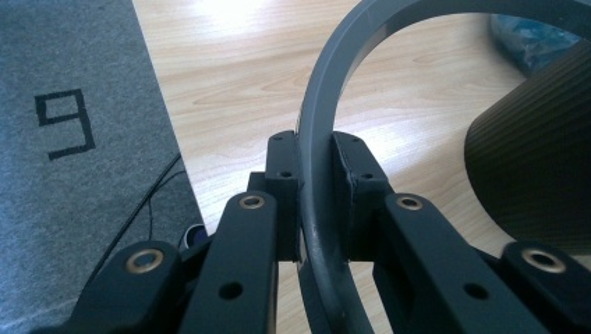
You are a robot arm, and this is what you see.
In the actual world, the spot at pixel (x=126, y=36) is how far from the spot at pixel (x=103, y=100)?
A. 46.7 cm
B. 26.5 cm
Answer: B
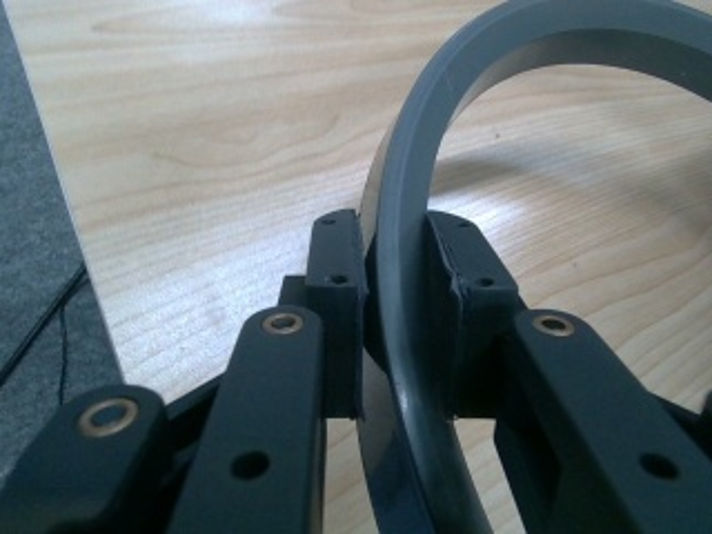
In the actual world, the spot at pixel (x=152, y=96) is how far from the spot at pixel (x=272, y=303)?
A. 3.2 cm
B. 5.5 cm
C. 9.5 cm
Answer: C
